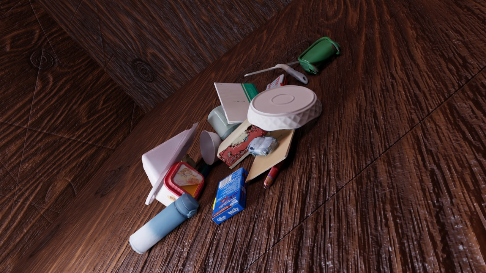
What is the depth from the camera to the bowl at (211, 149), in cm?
118.0
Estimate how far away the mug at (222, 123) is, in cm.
114.1
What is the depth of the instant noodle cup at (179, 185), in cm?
108.2
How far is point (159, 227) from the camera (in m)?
0.958
